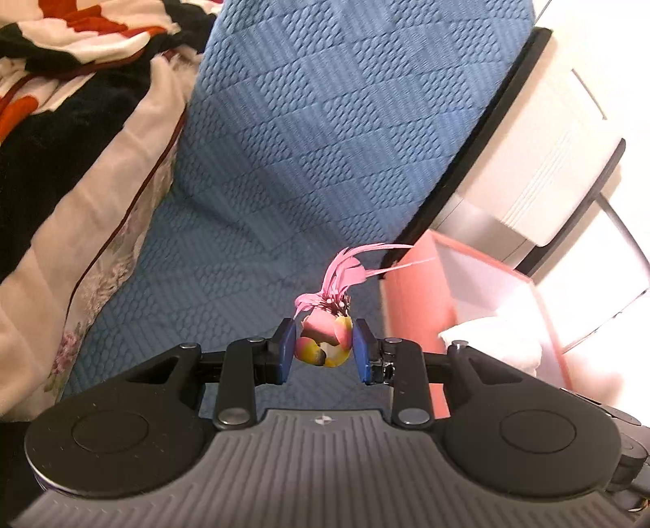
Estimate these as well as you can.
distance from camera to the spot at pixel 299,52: 0.30 meters
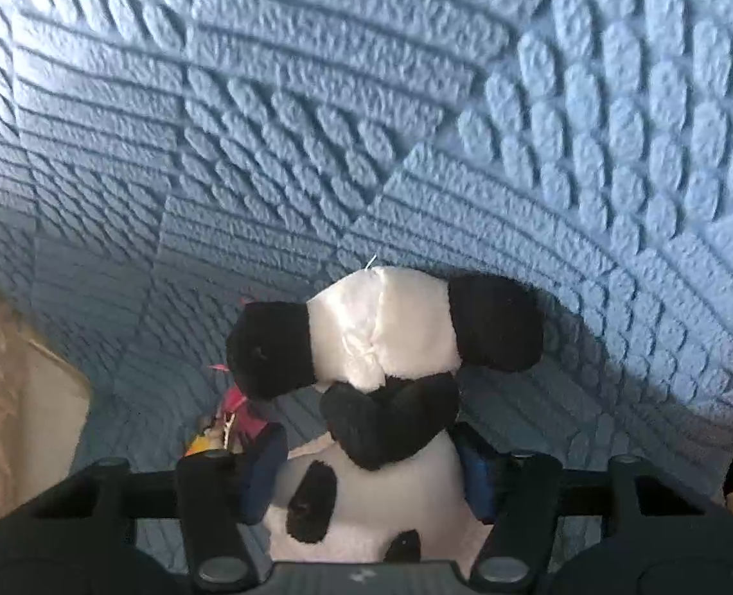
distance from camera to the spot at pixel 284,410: 0.21 meters
